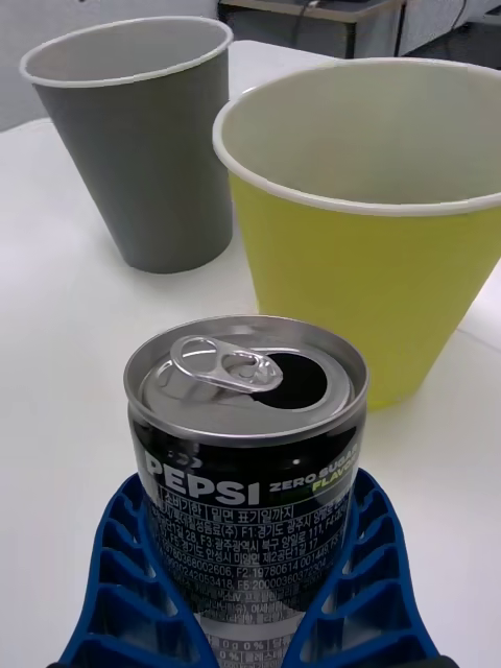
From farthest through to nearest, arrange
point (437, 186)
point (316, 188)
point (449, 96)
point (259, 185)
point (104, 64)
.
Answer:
point (104, 64), point (316, 188), point (437, 186), point (449, 96), point (259, 185)

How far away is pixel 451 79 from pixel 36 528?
0.46 metres

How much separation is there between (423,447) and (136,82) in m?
0.39

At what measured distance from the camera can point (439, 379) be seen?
390mm

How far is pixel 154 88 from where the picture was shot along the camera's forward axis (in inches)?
13.49

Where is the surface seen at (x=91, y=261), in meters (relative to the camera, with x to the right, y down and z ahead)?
(-0.212, -0.103, 0.559)

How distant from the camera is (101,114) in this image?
14.02 inches

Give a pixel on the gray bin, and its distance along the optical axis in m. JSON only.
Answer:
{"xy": [140, 146], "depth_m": 0.382}

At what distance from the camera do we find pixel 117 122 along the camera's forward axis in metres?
0.36

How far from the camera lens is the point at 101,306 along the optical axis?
0.50m

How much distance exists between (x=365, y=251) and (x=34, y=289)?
458mm

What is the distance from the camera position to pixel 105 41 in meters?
0.46

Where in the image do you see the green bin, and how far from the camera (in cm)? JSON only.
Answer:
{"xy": [365, 240], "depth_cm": 20.6}

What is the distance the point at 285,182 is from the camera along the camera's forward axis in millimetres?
355

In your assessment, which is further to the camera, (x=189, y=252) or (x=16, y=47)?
(x=16, y=47)

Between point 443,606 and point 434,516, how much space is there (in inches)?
2.36

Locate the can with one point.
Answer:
(248,438)

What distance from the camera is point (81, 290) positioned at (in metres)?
0.52

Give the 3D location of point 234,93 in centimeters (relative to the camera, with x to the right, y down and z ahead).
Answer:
(-2.6, -53.1, 88.5)

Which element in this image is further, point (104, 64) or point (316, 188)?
point (104, 64)
